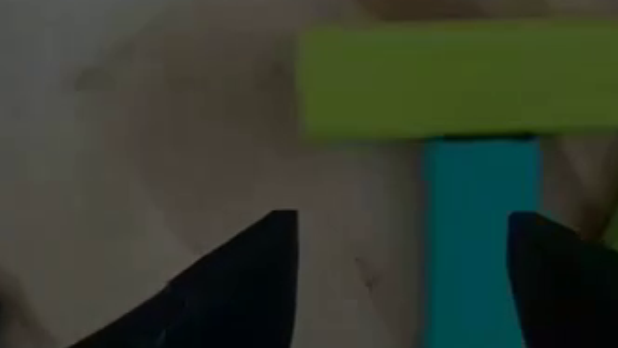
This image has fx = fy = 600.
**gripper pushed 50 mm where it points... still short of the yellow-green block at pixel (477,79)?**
No.

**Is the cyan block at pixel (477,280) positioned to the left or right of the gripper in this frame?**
Right.

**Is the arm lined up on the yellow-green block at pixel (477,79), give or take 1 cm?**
No.

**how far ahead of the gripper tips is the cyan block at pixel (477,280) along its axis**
2.2 cm.

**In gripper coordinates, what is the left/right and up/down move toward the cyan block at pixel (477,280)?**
Right: 1.9 cm, down: 2.4 cm.

